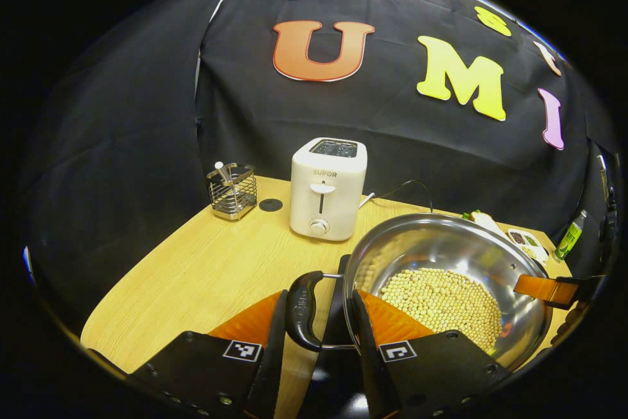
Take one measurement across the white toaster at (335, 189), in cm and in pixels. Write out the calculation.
Physical size ≈ 11.4 cm
Endpoints: (291, 184), (361, 192)
Size in pixels = √((361 - 291)² + (192 - 184)²) = 70 px
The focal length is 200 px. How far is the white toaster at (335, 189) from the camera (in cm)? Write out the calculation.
Depth = focal length · physical size / size in pixels = 200 · 11.4 / 70 = 32.6 cm
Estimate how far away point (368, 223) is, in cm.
45.0
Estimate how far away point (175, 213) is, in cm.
57.6
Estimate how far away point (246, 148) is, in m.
0.62
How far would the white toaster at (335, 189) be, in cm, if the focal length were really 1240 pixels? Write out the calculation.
Depth = focal length · physical size / size in pixels = 1240 · 11.4 / 70 = 201.9 cm
